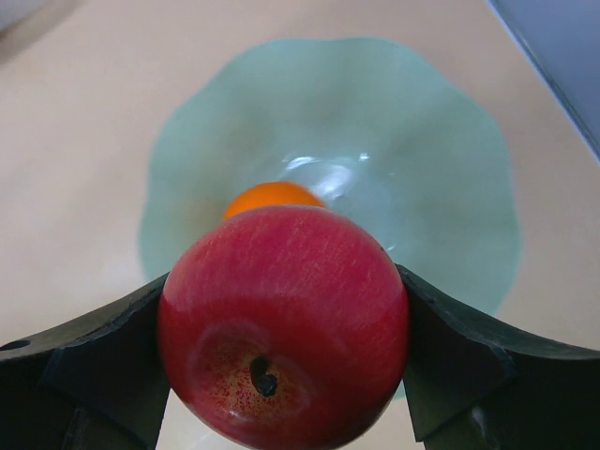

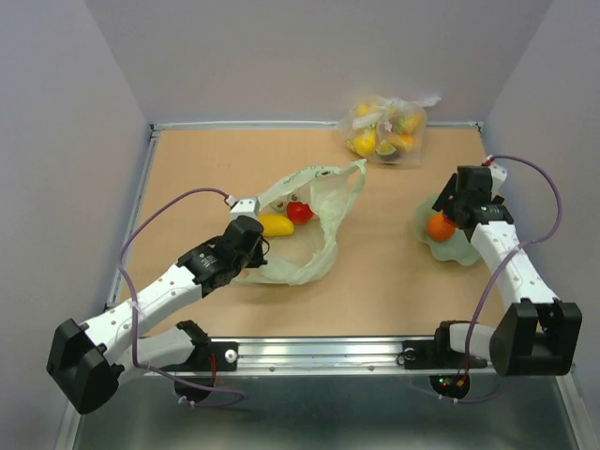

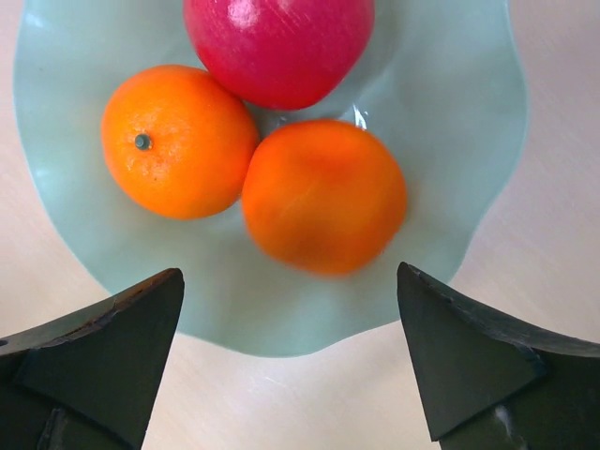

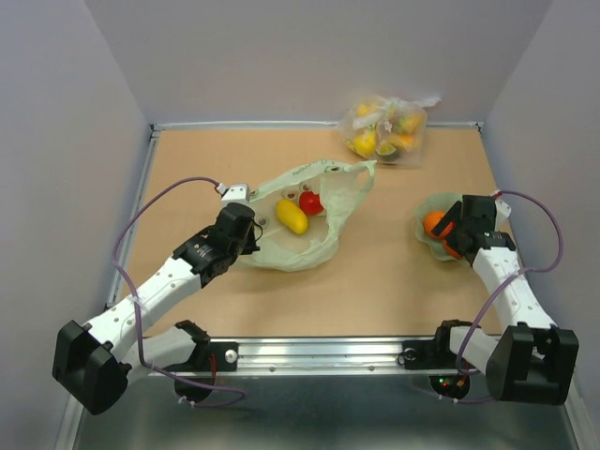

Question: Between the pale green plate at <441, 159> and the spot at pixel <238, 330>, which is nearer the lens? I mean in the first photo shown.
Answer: The spot at pixel <238, 330>, I think.

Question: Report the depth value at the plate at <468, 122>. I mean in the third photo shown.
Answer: Around 7.0 inches.

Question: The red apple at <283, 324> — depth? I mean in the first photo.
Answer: Estimated at 3.4 inches.

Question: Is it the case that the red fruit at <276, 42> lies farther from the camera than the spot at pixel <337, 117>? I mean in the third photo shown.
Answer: No

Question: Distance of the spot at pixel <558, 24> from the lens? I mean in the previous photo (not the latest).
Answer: The depth is 7.5 inches.

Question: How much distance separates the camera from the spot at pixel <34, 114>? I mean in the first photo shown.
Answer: I'd say 11.4 inches.

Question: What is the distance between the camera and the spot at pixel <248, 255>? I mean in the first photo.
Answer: Somewhere near 3.6 inches.

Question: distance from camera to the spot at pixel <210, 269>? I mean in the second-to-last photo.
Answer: The depth is 7.8 inches.

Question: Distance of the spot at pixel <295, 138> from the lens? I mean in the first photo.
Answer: Close to 10.1 inches.

